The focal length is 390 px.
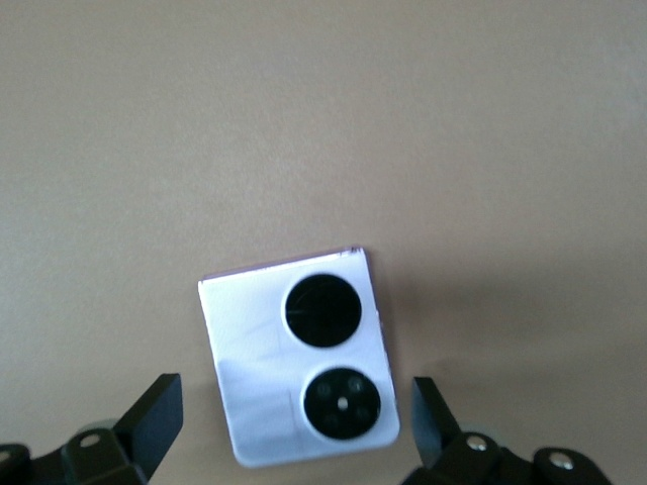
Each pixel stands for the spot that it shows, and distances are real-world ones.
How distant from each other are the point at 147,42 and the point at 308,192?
108mm

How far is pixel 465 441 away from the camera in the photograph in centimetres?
10.7

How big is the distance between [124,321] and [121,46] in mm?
134

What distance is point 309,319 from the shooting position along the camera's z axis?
16.7cm

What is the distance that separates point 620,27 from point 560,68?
30mm

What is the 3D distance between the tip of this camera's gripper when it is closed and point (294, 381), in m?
0.007

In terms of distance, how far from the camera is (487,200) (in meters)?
0.176

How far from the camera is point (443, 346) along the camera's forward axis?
0.178 metres

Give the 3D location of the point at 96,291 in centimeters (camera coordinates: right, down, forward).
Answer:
(-11.3, 2.3, 19.1)

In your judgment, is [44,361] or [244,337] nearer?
[244,337]

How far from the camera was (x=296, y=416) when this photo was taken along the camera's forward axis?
171 millimetres

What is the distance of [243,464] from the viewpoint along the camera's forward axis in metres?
0.176

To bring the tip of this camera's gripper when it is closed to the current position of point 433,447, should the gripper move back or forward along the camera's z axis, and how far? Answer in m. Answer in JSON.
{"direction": "back", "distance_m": 0.042}

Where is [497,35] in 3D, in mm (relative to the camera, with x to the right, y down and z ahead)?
(77, -94, 175)

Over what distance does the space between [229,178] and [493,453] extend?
0.149 m

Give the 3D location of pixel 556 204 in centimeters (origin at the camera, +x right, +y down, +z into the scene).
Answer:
(10.3, -1.8, 17.3)

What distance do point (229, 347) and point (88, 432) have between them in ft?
0.233

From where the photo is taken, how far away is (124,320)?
190 millimetres

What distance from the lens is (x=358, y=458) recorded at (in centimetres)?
18.2

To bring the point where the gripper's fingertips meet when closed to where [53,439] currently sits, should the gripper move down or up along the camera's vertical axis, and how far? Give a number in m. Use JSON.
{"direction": "down", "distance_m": 0.037}

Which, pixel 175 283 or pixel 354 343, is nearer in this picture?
pixel 354 343

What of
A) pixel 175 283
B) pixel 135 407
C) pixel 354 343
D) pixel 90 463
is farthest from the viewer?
pixel 175 283

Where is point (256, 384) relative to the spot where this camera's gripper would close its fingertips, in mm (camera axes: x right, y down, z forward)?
(-20, 2, 8)

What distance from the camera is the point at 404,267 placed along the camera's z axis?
0.179 metres

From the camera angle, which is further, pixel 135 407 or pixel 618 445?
pixel 618 445

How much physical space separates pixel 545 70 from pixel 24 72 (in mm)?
248

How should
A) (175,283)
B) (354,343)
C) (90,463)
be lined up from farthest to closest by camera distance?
1. (175,283)
2. (354,343)
3. (90,463)
